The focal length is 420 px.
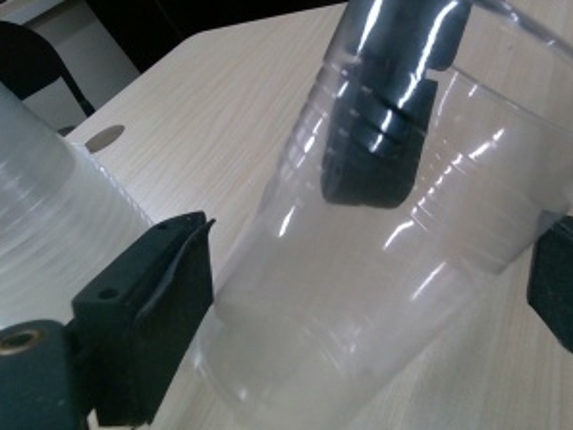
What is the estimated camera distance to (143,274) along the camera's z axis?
7.4cm

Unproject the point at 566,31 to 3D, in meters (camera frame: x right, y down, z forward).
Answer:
(0.194, -0.127, 0.269)

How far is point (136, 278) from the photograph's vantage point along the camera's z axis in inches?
2.88

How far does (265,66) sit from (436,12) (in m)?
0.38

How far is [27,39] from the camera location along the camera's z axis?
3.020ft

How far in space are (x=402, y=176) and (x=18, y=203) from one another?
12.8 cm

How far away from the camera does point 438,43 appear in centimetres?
7.6

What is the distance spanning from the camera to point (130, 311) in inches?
2.66

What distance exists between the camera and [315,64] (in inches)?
15.13

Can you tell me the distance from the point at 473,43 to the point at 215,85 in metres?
0.39

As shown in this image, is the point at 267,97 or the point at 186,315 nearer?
the point at 186,315

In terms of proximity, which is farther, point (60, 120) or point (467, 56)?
point (60, 120)

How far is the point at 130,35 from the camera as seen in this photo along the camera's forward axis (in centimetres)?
132.1

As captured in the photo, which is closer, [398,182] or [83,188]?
[398,182]

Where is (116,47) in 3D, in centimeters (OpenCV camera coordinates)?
(-63.5, -63.4, 163.2)

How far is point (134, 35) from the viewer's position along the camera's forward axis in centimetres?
132.6

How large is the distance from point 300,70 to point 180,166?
14.4cm

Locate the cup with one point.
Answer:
(382,267)
